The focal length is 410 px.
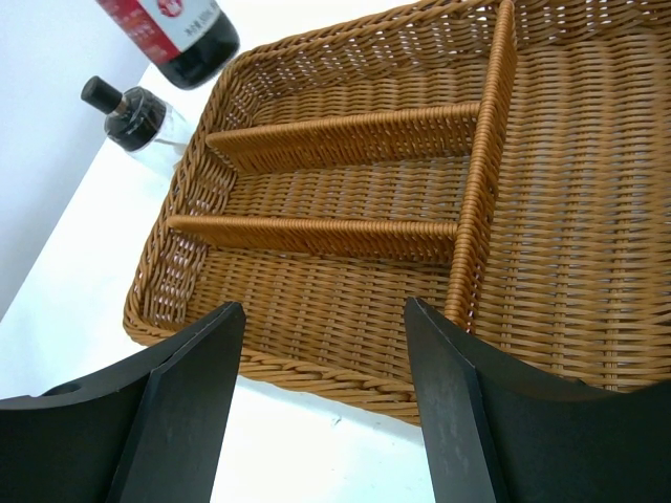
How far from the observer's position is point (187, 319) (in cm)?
36.8

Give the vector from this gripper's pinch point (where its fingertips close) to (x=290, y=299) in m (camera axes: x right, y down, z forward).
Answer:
(-0.031, 0.015, 0.175)

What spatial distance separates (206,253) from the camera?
0.384m

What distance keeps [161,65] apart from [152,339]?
20.1 centimetres

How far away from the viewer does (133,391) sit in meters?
0.073

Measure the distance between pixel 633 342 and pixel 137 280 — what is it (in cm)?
34.5

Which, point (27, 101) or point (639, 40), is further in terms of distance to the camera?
point (27, 101)

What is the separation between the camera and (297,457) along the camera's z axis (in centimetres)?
28.2

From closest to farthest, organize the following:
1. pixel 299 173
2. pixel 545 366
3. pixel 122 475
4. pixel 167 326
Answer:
pixel 122 475 < pixel 545 366 < pixel 167 326 < pixel 299 173

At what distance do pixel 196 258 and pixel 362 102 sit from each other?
0.681 feet

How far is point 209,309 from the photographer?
0.362 m

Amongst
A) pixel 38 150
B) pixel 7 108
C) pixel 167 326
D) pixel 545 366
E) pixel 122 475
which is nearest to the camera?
pixel 122 475

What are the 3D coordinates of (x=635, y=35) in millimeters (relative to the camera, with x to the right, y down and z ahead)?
(200, -147, 273)

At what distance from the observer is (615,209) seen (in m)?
0.239

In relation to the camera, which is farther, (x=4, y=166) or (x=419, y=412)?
(x=4, y=166)

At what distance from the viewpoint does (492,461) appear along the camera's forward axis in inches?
2.63

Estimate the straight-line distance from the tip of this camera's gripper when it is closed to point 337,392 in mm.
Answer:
90

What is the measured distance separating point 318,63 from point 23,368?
48.4cm

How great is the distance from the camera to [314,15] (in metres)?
0.488

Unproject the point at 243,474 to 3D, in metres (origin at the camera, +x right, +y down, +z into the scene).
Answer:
(-0.068, 0.158, 0.296)

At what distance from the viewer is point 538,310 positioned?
23.8 centimetres

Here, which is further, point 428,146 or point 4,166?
point 4,166

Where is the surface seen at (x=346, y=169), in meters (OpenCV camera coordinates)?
(0.008, -0.073, 0.350)

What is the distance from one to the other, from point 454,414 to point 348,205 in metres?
0.259

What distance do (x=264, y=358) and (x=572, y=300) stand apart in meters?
0.183

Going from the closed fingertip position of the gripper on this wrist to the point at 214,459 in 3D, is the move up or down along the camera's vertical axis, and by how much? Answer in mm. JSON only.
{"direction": "down", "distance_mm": 38}

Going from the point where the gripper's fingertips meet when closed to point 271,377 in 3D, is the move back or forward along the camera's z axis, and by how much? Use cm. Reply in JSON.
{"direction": "forward", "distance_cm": 9.6}
